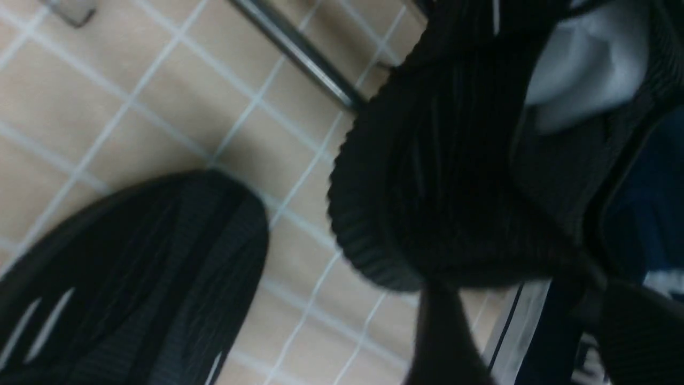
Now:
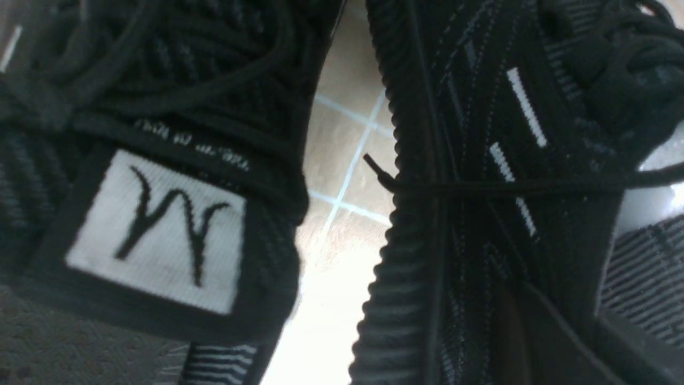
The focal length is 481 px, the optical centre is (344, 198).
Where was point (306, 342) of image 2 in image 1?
out of view
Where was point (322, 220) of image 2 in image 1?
out of view
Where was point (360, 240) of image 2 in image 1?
out of view
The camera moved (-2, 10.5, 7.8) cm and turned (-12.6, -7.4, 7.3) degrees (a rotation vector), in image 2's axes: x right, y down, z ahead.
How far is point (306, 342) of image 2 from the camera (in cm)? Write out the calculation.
Same point in image 1: out of view, so can't triangulate
Estimated depth ≈ 23.7 cm
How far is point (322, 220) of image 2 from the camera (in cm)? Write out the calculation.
Same point in image 1: out of view, so can't triangulate
Estimated depth ≈ 22.6 cm
